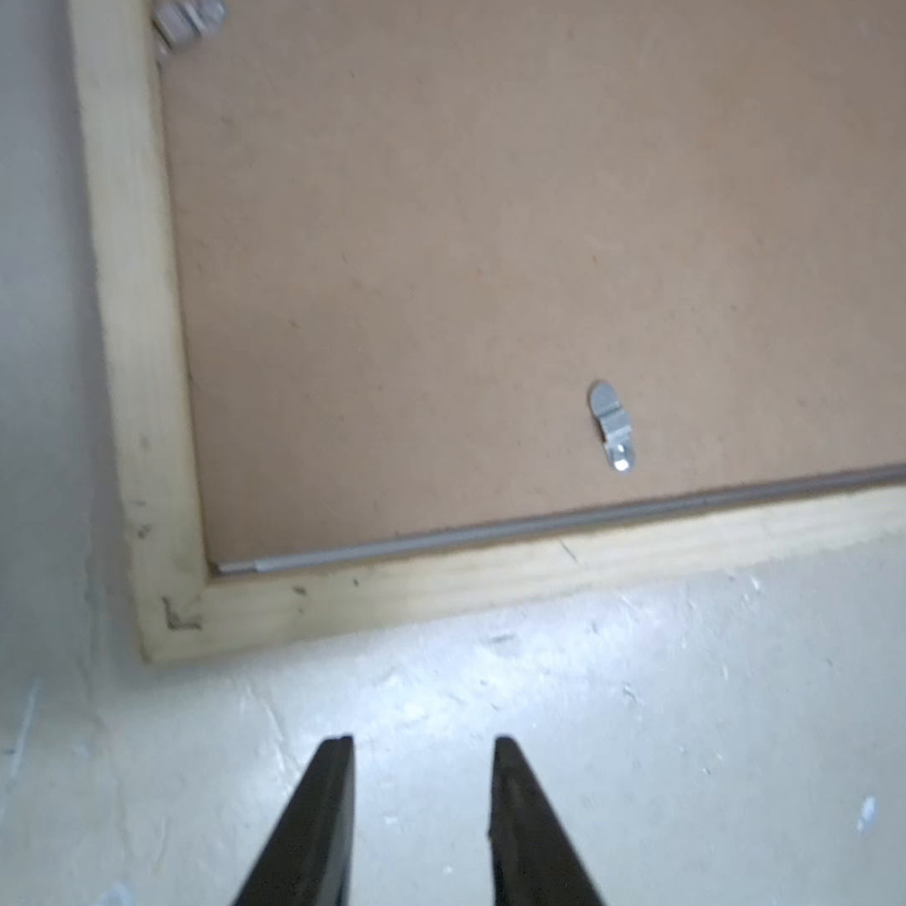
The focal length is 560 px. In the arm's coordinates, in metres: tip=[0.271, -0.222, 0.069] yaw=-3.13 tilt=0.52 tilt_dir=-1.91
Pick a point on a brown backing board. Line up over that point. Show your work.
Brown backing board: pixel (872, 203)
Going straight down, the gripper lands at: (372, 659)
Error right in the image ≈ 0.158 m
Error up in the image ≈ 0.125 m
Image right, in the arm's axes = (cos(yaw), sin(yaw)) = (cos(-3.13), sin(-3.13)) = (-1.000, -0.012)
Image up, in the arm's axes = (-sin(yaw), cos(yaw)) = (0.012, -1.000)
Move = error right * image right + error up * image up = 0.158 * (-1.000, -0.012) + 0.125 * (0.012, -1.000) = (-0.157, -0.127) m
New position = tip + move = (0.271, -0.222) + (-0.157, -0.127) = (0.114, -0.349) m
Length of the move = sqrt((-0.157)^2 + (-0.127)^2) = 0.202 m
Lined up already (within 0.02 m)? 0.202 >= 0.02, so no
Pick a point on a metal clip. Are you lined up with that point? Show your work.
Metal clip: pixel (609, 410)
Going straight down, the gripper lands at: (372, 659)
Error right in the image ≈ 0.068 m
Error up in the image ≈ 0.063 m
Image right, in the arm's axes = (cos(yaw), sin(yaw)) = (cos(-3.13), sin(-3.13)) = (-1.000, -0.012)
Image up, in the arm's axes = (-sin(yaw), cos(yaw)) = (0.012, -1.000)
Move = error right * image right + error up * image up = 0.068 * (-1.000, -0.012) + 0.063 * (0.012, -1.000) = (-0.067, -0.064) m
New position = tip + move = (0.271, -0.222) + (-0.067, -0.064) = (0.204, -0.286) m
Length of the move = sqrt((-0.067)^2 + (-0.064)^2) = 0.093 m
Lined up (within 0.02 m)? 0.093 >= 0.02, so no
